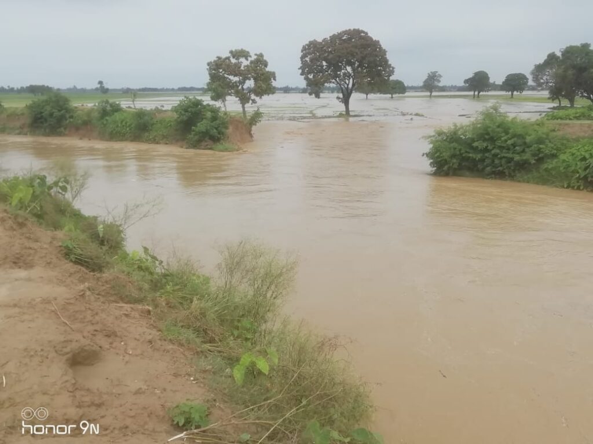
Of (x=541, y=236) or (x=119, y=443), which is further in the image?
(x=541, y=236)

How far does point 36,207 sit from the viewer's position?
25.8 ft

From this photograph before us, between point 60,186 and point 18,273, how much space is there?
13.6 feet

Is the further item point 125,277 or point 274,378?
point 125,277

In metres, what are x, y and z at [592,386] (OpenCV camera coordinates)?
(3.18, 1.77, 5.30)

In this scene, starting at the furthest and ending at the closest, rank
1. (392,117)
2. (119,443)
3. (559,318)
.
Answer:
(392,117)
(559,318)
(119,443)

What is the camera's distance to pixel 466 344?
6.12 metres

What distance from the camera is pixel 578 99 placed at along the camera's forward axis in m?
61.2

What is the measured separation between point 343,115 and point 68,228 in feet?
134

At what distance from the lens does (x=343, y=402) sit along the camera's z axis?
14.4 ft

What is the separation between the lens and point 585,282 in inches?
318

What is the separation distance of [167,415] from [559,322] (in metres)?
5.46

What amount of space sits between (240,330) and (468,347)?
110 inches

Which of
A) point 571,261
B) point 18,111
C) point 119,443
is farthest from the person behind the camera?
point 18,111

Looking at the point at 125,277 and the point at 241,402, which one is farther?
the point at 125,277

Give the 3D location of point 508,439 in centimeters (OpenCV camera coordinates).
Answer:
(197, 202, 459)

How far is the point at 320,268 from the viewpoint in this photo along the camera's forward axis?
8.58 meters

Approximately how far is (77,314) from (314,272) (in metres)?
4.51

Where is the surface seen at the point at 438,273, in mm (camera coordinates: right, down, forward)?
(2419, 882, 8398)

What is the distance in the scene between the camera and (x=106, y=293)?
550 centimetres

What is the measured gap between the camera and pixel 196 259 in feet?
28.4

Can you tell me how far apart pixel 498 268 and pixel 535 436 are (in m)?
4.39

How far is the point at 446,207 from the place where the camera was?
43.9 ft
